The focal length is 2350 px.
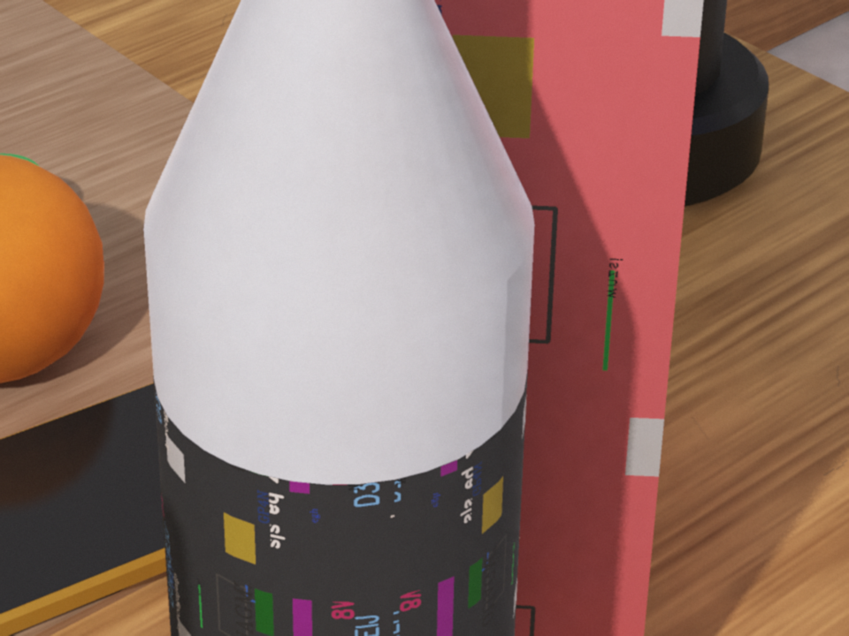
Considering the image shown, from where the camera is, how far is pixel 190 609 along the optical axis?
0.489 m

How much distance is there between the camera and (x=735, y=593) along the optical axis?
0.646m

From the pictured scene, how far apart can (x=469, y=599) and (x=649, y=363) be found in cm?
7.6

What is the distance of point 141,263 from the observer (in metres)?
0.767

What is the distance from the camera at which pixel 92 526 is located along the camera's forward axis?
2.127 ft

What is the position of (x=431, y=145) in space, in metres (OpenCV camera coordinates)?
(0.001, -0.031, 0.426)

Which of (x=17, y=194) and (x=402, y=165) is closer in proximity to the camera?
(x=402, y=165)

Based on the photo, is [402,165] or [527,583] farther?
[527,583]

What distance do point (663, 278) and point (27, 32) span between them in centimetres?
44.3

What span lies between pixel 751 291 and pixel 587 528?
0.753ft

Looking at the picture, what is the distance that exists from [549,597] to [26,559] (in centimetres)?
15.5

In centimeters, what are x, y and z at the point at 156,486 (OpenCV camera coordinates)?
(-7.6, 4.8, 66.3)

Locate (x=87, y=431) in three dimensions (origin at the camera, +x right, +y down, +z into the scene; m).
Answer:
(-0.098, 0.033, 0.682)

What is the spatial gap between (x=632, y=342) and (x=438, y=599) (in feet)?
0.269

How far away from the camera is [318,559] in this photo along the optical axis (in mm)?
459

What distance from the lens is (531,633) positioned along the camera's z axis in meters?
0.573

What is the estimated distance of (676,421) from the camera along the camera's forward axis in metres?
0.708

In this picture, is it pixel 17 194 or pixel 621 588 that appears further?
pixel 17 194

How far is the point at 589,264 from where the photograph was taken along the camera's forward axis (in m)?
0.509

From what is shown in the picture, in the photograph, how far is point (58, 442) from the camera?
678 mm

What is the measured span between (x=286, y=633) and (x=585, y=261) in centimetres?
10.5

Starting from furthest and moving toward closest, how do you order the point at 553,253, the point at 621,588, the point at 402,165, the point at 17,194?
the point at 17,194 → the point at 621,588 → the point at 553,253 → the point at 402,165

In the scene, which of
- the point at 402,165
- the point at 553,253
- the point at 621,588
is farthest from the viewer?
the point at 621,588
